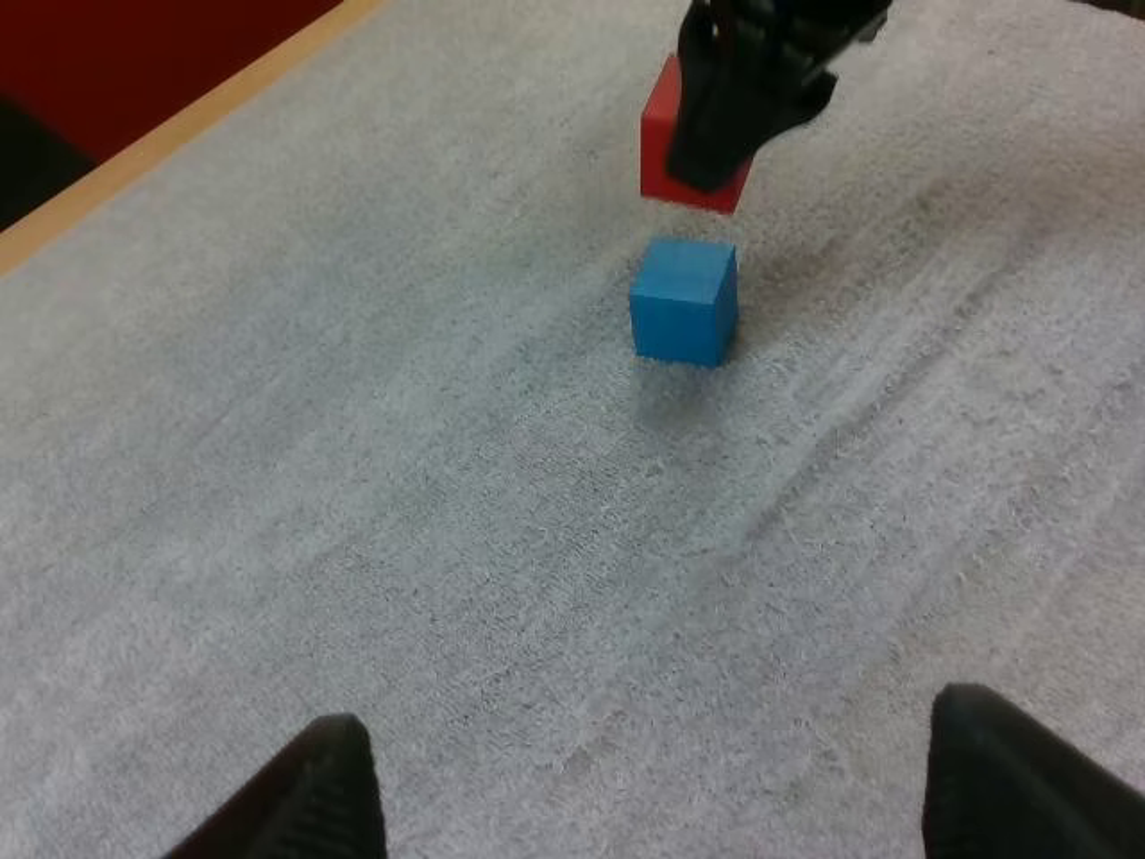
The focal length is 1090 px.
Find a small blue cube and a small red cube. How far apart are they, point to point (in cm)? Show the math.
Small blue cube: at (682, 303), depth ≈ 46.8 cm
Small red cube: at (664, 127), depth ≈ 39.7 cm
Difference across the image ≈ 5.5 cm
Depth difference = 46.8 − 39.7 = 7.1 cm
Straight-line distance = √(difference across the image² + depth difference²) = √(5.5² + 7.1²) = 9.0 cm
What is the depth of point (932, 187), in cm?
54.7
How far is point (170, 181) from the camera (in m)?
0.649
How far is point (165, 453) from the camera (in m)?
0.511
